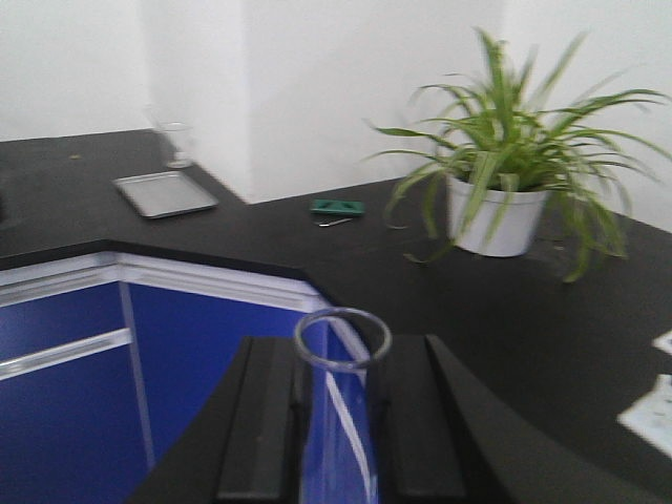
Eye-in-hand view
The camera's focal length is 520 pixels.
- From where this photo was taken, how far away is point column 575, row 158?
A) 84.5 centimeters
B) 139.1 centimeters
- A
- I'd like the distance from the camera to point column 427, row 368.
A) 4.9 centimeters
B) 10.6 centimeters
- B
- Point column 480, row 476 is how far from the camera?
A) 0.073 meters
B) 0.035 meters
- A
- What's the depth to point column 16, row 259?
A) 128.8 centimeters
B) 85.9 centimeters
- B
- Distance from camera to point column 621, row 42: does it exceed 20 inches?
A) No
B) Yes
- B
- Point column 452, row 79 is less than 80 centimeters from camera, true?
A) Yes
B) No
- B
